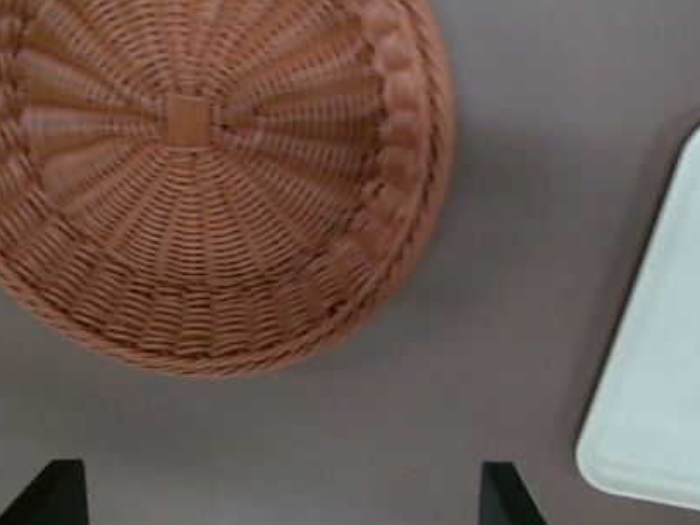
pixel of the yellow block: Not in the image.
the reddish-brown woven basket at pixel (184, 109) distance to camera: 383 millimetres.
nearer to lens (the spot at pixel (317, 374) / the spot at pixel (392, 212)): The spot at pixel (392, 212).
